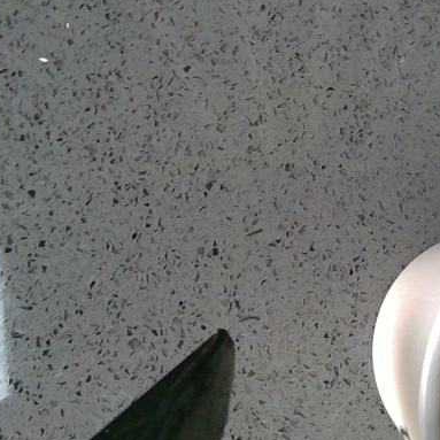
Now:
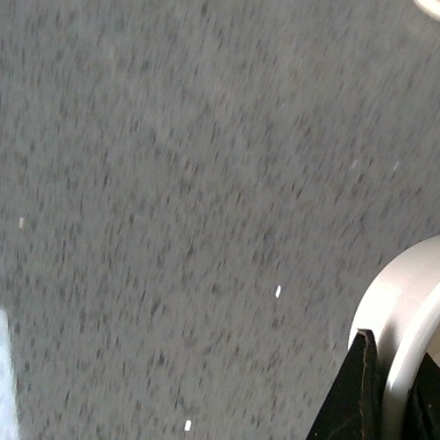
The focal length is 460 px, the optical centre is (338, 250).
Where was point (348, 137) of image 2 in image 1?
out of view
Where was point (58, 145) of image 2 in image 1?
out of view
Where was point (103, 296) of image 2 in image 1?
[145, 164]
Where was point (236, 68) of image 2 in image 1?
out of view
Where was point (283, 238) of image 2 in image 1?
[379, 113]
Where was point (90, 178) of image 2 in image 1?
[135, 13]
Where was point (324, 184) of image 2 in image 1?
[434, 51]
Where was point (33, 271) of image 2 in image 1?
[56, 124]
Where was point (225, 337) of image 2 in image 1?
[299, 229]
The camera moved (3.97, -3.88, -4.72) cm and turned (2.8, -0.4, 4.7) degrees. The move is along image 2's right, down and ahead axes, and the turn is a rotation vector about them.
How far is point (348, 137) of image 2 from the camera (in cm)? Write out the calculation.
Match in image 1: out of view, so can't triangulate
Depth ≈ 23.3 cm
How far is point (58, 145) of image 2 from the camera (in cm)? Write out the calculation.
Match in image 1: out of view, so can't triangulate
Depth ≈ 22.3 cm
